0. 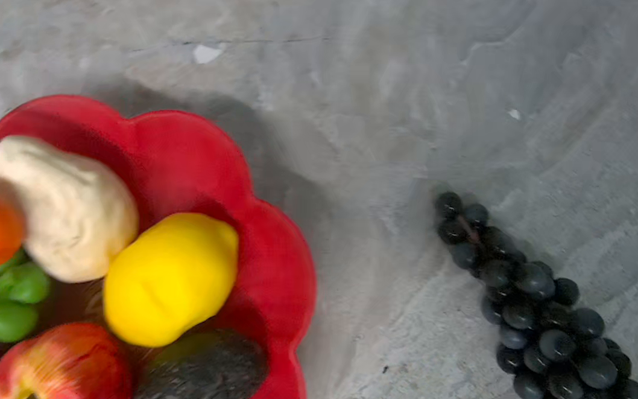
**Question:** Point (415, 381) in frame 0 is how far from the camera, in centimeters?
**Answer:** 29 cm

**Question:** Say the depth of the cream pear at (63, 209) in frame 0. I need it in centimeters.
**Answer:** 20 cm

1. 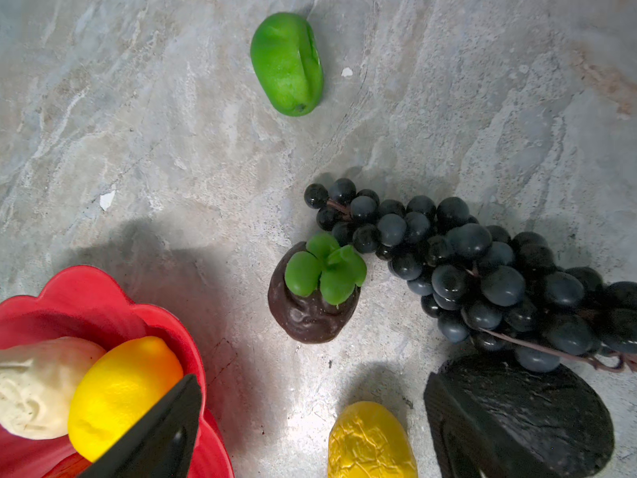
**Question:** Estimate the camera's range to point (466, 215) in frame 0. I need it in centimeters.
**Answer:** 31 cm

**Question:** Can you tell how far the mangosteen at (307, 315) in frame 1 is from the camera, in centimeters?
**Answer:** 15 cm

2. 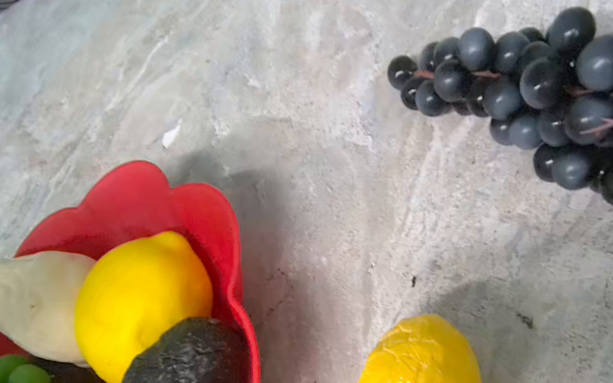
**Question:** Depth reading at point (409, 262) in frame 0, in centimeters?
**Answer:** 31 cm

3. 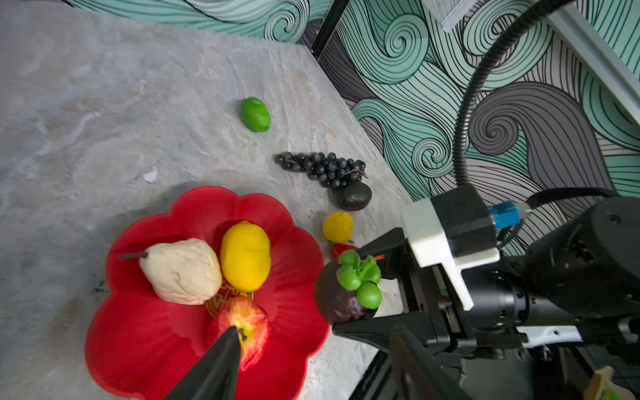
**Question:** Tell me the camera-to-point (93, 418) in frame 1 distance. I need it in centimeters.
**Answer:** 17 cm

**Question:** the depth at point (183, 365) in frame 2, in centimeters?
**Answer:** 21 cm

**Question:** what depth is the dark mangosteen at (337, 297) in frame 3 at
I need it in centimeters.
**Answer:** 19 cm

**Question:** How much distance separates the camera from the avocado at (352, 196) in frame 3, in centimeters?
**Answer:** 44 cm

